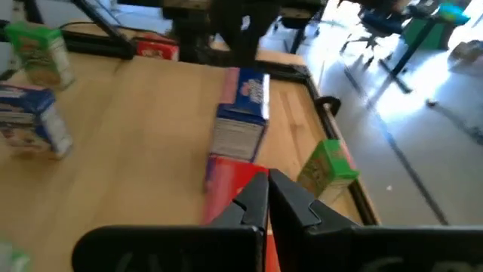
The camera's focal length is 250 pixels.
the green box near (35,40) width = 3.7 in.
proximity winner the blue cereal box near (242,112) vs the green box near (35,40) = The blue cereal box.
Euclidean the blue cereal box near (242,112)–the green box near (35,40) = 19.9 in.
